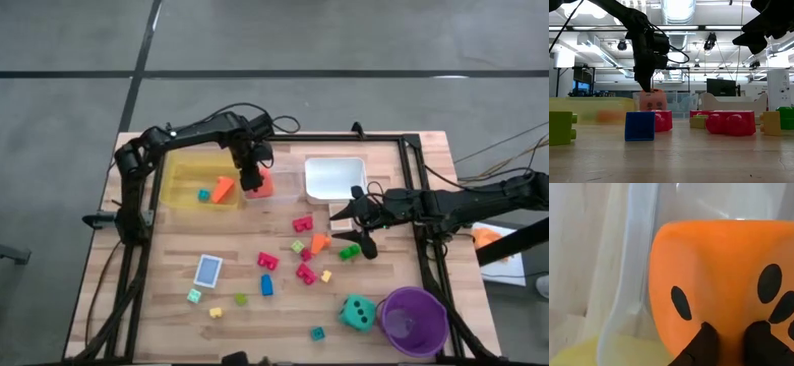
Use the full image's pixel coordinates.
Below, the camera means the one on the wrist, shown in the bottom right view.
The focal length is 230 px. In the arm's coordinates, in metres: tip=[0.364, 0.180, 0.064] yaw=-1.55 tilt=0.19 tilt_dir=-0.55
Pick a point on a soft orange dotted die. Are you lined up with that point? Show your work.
Soft orange dotted die: pixel (738, 282)
Going straight down, the gripper lands at: (708, 296)
Offset right in the picture: about 0.000 m
Offset up in the picture: about 0.027 m
Picture right, in the arm's axes = (cos(yaw), sin(yaw)) = (cos(-1.55), sin(-1.55)) = (0.021, -1.000)
Picture up, in the arm's axes = (-sin(yaw), cos(yaw)) = (1.000, 0.021)
Move = offset right * picture right + offset up * picture up = 0.000 * (0.021, -1.000) + 0.027 * (1.000, 0.021) = (0.027, 0.001) m
New position = tip + move = (0.364, 0.180) + (0.027, 0.001) = (0.391, 0.181) m
Distance to move = sqrt(0.027^2 + 0.001^2) = 0.027 m
Lined up (within 0.02 m)? 0.027 >= 0.02, so no
